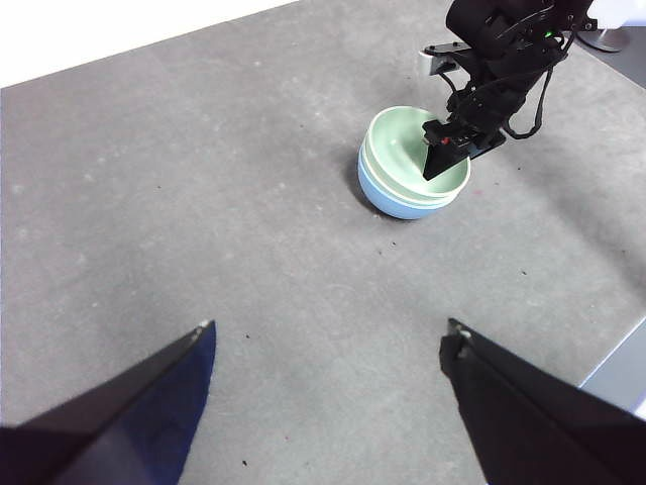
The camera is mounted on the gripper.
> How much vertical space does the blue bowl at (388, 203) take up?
Its top is 7.1 cm up.
